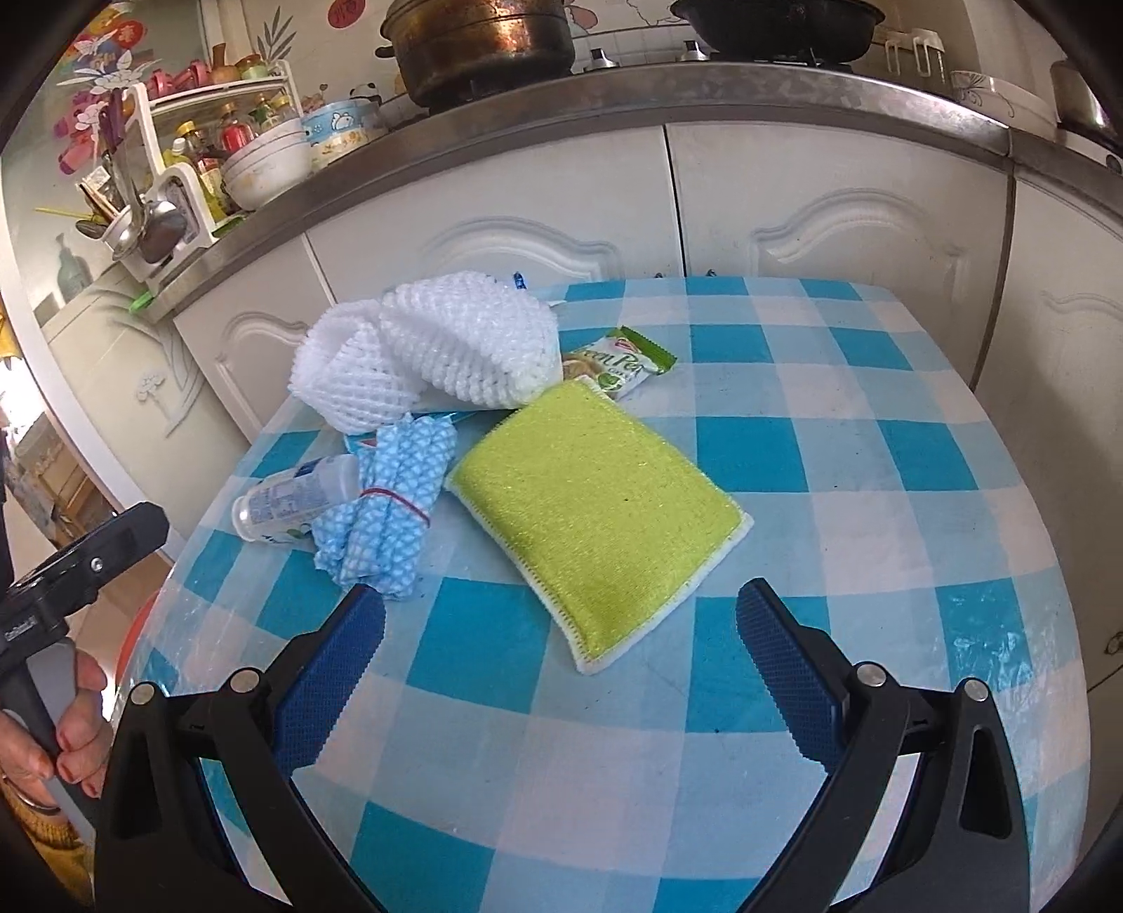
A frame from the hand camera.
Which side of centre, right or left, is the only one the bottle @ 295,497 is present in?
left
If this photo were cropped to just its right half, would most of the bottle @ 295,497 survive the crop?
no
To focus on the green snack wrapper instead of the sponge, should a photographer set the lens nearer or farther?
farther
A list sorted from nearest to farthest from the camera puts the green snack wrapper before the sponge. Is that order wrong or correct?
wrong
